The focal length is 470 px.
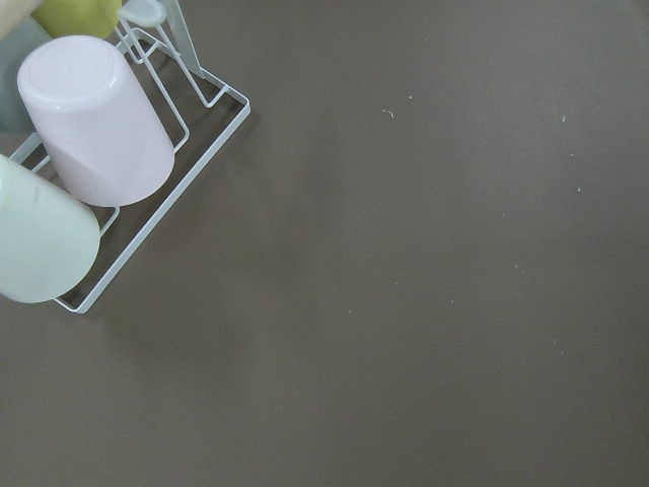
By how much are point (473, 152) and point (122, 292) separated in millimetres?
326

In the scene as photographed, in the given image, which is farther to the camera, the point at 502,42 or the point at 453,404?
the point at 502,42

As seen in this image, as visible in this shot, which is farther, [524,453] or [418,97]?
[418,97]

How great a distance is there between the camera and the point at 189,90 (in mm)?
427

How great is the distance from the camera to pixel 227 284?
1.269 ft

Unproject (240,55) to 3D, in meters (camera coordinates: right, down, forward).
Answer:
(-0.079, -0.178, 0.441)

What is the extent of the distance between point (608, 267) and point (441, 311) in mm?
156

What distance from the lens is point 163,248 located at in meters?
0.391

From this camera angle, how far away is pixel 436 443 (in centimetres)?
36.6

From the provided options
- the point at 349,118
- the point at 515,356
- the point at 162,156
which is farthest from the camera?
the point at 349,118

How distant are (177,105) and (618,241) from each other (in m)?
0.410

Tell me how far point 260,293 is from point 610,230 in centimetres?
31.4

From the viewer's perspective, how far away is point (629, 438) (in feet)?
1.231

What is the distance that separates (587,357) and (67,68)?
0.424 metres

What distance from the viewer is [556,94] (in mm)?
450

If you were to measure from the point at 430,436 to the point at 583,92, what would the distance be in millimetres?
350

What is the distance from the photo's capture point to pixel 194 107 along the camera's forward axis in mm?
423

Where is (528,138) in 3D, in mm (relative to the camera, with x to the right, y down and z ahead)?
(189, -100, 437)

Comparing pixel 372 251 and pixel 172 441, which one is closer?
pixel 172 441

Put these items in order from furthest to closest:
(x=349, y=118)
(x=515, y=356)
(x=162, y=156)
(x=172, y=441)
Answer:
(x=349, y=118), (x=515, y=356), (x=172, y=441), (x=162, y=156)

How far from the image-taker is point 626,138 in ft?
1.453

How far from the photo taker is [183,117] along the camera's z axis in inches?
16.54

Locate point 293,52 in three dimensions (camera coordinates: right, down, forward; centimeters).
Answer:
(-3.0, -18.3, 44.5)
